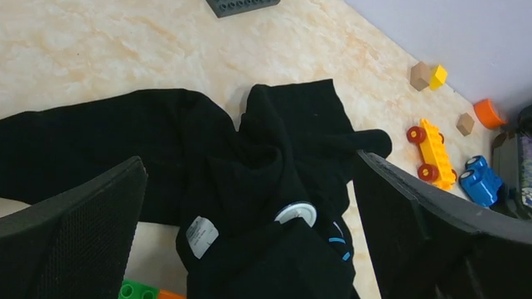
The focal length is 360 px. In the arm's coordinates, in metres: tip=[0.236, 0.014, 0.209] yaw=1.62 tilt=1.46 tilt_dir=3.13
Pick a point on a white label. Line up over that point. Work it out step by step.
White label: at (201, 235)
Spot straight below the gripper: (130, 251)
Gap right in the picture ≈ 0.052 m
Gap up in the picture ≈ 0.015 m
Picture right, in the arm's axes = (cos(yaw), sin(yaw)) = (cos(1.62), sin(1.62)) = (-0.049, 0.999)
Picture up, in the arm's axes = (-sin(yaw), cos(yaw)) = (-0.999, -0.049)
Move = gap right * picture right + gap up * picture up = 0.052 * (-0.049, 0.999) + 0.015 * (-0.999, -0.049) = (-0.018, 0.051) m
New position = tip + move = (0.236, 0.014) + (-0.018, 0.051) = (0.218, 0.065) m
Distance to move = sqrt((-0.018)^2 + 0.051^2) = 0.054 m
Lined up already (within 0.02 m)? 0.054 >= 0.02, so no
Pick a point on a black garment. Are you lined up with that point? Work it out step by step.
Black garment: at (144, 141)
Spot straight below the gripper: (130, 251)
Gap right in the picture ≈ -0.007 m (as if seen from straight overhead; perspective puts the point's pixel right of the landing spot)
Gap up in the picture ≈ 0.099 m
Picture right, in the arm's axes = (cos(yaw), sin(yaw)) = (cos(1.62), sin(1.62)) = (-0.049, 0.999)
Picture up, in the arm's axes = (-sin(yaw), cos(yaw)) = (-0.999, -0.049)
Move = gap right * picture right + gap up * picture up = -0.007 * (-0.049, 0.999) + 0.099 * (-0.999, -0.049) = (-0.099, -0.012) m
New position = tip + move = (0.236, 0.014) + (-0.099, -0.012) = (0.137, 0.002) m
Distance to move = sqrt((-0.099)^2 + (-0.012)^2) = 0.100 m
Lined up (within 0.02 m)? 0.100 >= 0.02, so no
